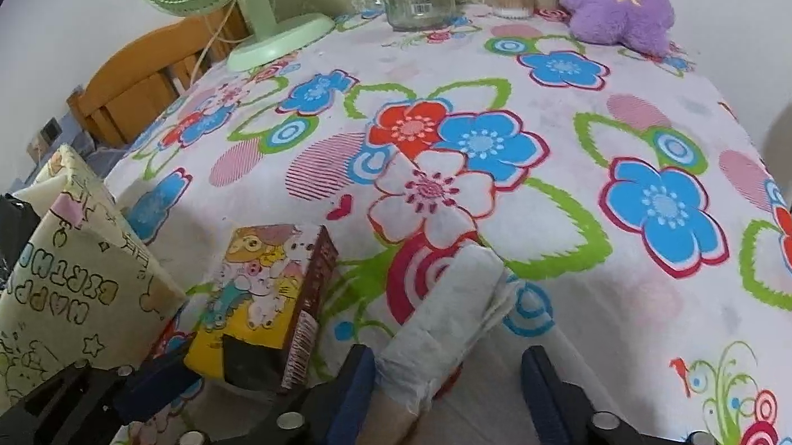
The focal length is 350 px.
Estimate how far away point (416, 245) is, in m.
0.159
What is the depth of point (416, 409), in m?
0.108
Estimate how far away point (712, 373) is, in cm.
11.0
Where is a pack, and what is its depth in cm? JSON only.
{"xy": [265, 298], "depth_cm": 12.0}
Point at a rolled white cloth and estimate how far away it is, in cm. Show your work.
Position in the image: (449, 313)
Endpoints: (390, 341), (444, 384)
Span in pixels = √((444 - 390)² + (384 - 341)²) = 69 px
True span ≈ 2.4 cm
Depth = focal length · true span / span in pixels = 350 · 2.4 / 69 = 12.2 cm
